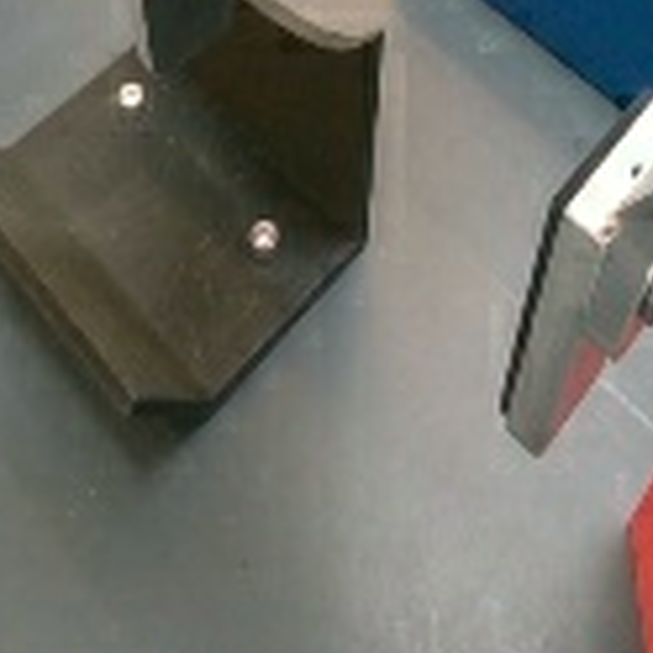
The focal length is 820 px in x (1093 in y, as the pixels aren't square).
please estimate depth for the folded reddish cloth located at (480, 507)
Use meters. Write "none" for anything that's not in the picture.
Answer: none
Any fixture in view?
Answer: Yes
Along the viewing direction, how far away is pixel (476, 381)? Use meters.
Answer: I'd estimate 0.280 m.
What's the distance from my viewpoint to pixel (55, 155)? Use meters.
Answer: Around 0.311 m.
